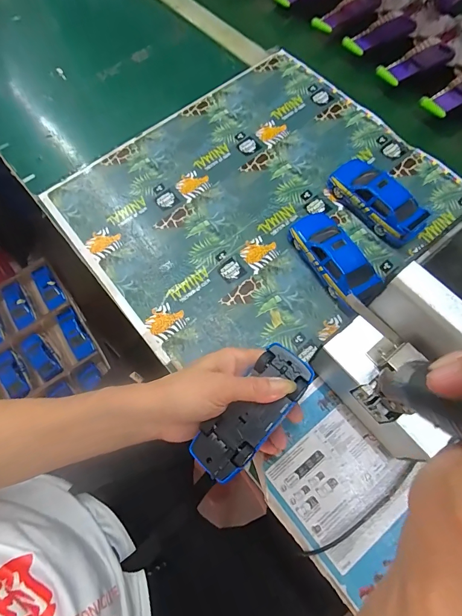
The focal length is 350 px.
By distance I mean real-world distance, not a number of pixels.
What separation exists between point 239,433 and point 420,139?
0.572 m

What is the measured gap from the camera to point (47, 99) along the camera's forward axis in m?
0.549

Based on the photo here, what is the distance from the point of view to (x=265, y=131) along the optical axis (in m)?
0.510

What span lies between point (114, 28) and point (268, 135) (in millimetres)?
468

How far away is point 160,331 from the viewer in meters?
0.407

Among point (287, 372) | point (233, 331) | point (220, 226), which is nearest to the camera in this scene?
point (287, 372)

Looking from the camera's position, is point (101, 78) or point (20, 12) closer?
point (101, 78)

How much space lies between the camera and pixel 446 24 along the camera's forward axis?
1.814 ft

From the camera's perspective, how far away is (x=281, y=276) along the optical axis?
0.426 metres

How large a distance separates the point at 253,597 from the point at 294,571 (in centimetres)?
6.1

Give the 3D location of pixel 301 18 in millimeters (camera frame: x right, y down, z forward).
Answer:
(127, -520, 624)

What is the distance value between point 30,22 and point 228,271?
0.701 m

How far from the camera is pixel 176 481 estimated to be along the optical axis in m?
0.528

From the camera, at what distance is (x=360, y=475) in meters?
0.343

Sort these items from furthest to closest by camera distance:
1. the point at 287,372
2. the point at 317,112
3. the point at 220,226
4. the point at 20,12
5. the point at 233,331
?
the point at 20,12, the point at 317,112, the point at 220,226, the point at 233,331, the point at 287,372

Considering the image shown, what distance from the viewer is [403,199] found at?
409 millimetres

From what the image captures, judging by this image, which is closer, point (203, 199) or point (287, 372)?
point (287, 372)

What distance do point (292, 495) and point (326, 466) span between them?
0.044 m

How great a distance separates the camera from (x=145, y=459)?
0.515 metres

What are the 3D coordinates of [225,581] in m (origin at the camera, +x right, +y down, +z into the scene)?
(-0.007, 0.354, 0.449)

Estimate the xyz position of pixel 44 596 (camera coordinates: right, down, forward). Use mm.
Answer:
(-162, 250, 301)

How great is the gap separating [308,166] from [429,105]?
0.184 metres

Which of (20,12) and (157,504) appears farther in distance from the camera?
(20,12)
